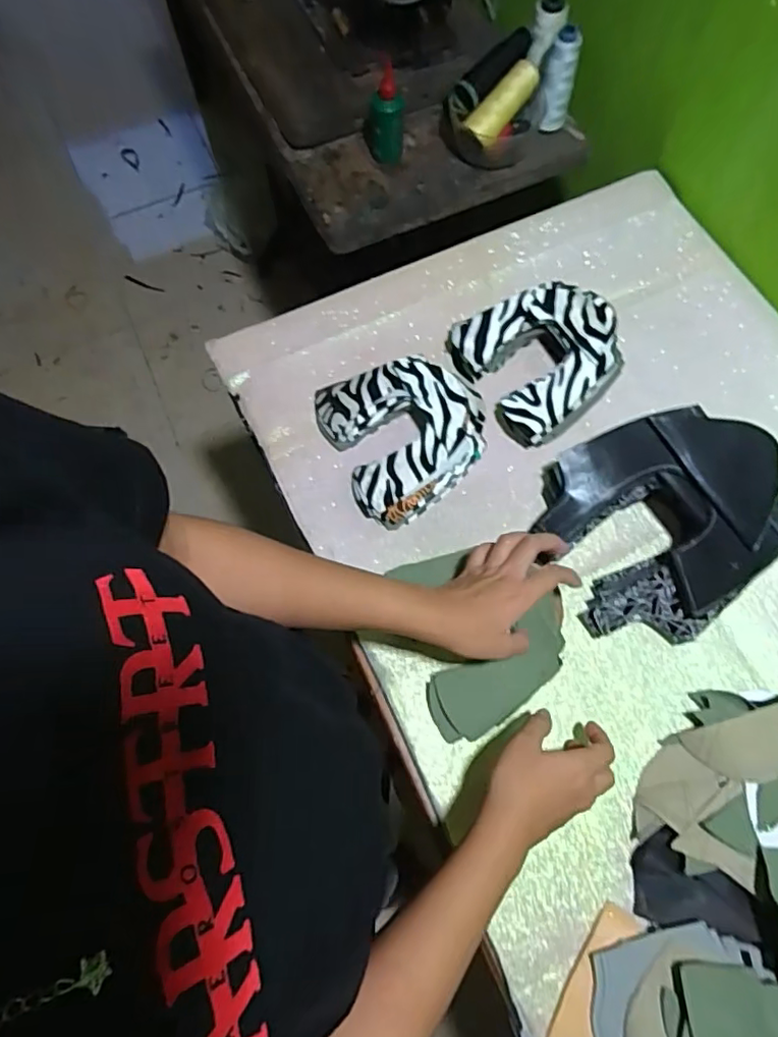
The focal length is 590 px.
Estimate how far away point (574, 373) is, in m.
0.614
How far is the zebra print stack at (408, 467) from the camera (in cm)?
62.9
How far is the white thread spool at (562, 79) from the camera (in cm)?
75.3
